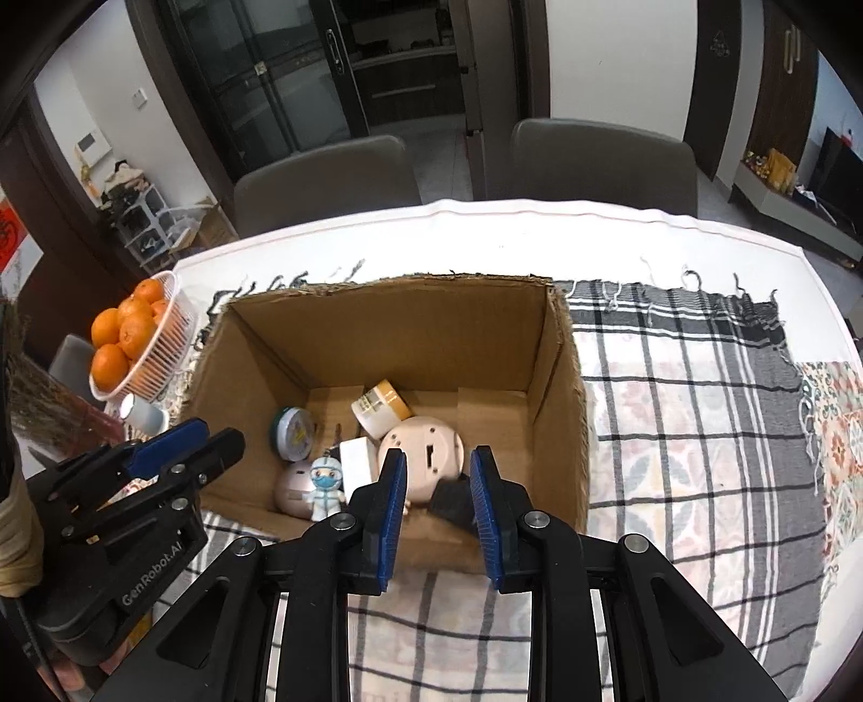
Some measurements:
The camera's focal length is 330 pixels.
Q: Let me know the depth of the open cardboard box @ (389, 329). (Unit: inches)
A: about 9.0in
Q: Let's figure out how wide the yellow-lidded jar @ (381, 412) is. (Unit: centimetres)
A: about 4.0cm
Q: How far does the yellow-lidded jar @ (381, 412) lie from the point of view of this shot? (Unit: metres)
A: about 0.265m
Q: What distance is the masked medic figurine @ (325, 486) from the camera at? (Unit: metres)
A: about 0.231m
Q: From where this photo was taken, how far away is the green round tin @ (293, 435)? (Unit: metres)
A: about 0.264m
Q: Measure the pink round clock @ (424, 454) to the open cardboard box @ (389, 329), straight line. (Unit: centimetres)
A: about 9.6cm
